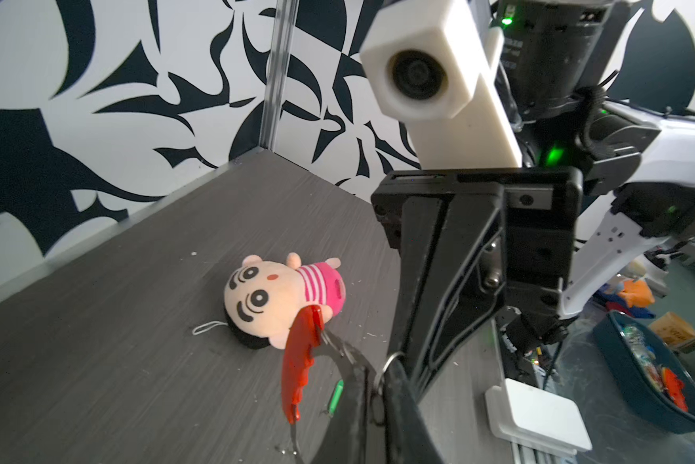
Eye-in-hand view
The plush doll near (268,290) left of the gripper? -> Yes
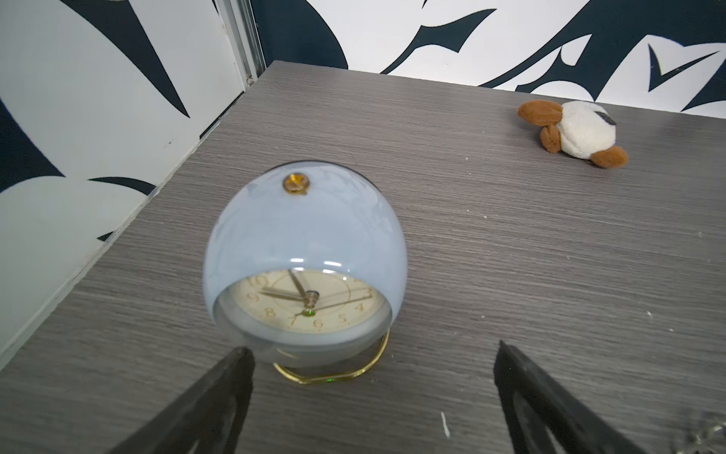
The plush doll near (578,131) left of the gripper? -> No
